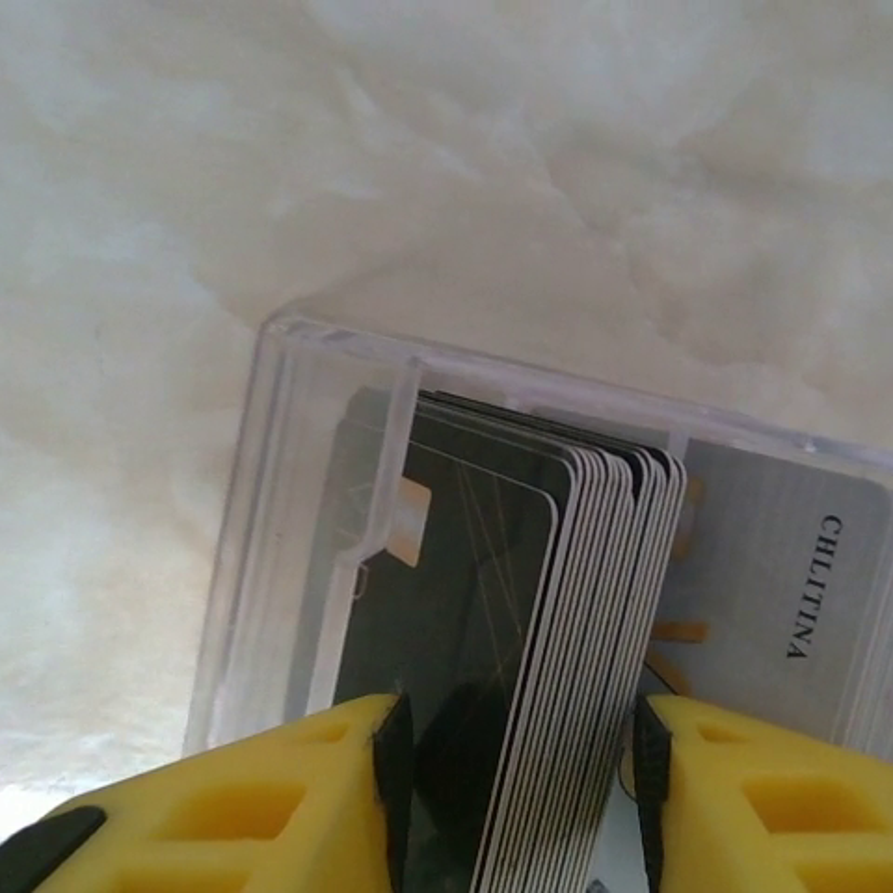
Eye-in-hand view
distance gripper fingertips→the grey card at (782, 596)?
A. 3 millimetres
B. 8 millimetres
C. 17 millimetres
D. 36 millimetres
D
